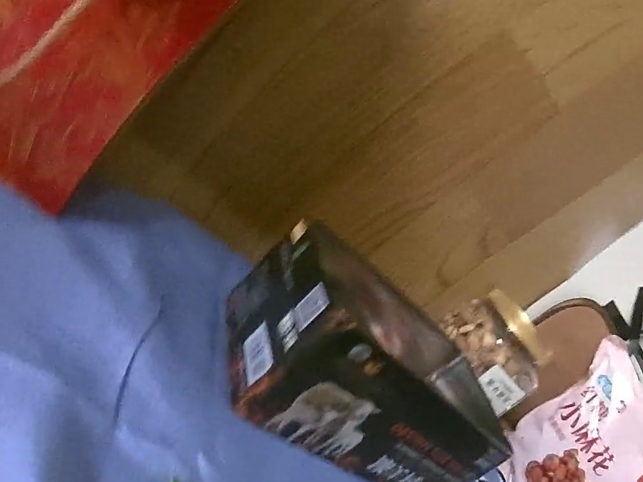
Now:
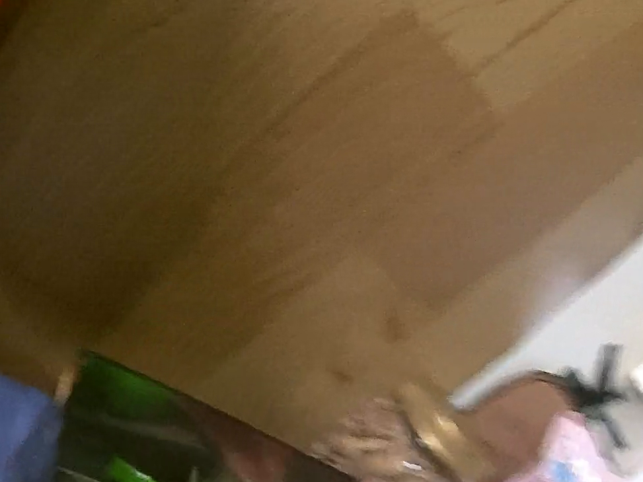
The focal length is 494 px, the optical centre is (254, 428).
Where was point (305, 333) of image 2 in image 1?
[423, 245]
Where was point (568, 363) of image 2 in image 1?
[610, 298]
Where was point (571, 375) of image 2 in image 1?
[612, 305]
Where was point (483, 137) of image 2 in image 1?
[548, 119]
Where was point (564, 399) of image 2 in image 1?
[607, 324]
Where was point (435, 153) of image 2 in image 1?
[517, 127]
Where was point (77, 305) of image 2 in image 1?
[266, 204]
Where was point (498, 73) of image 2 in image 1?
[559, 77]
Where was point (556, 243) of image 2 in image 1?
[598, 198]
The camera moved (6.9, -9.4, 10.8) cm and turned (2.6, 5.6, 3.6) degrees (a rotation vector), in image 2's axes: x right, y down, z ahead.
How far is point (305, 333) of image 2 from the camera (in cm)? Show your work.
In image 1: (423, 245)
Lens distortion: too large to triangulate
Depth by eye ≈ 32.3 cm
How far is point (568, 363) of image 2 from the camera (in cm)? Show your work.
In image 1: (610, 298)
Lens distortion: too large to triangulate
Depth by eye ≈ 37.3 cm
